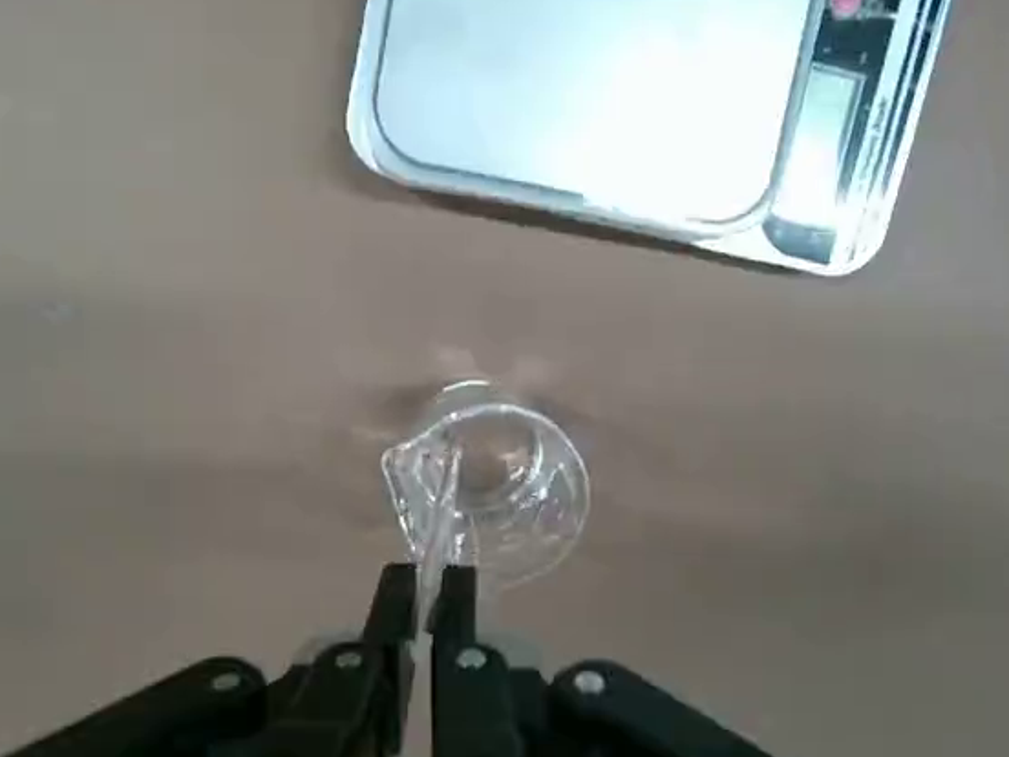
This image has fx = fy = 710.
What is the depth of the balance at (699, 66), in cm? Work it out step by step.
True size ≈ 20.2 cm
Endpoints: (366, 7), (922, 106)
Apparent size = √((922 - 366)² + (106 - 7)²) = 565 px
Distance = focal length × true size / apparent size = 710 × 20.2 / 565 = 25.4 cm
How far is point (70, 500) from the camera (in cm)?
28.0
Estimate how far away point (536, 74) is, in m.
0.233
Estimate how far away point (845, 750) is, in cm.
31.8
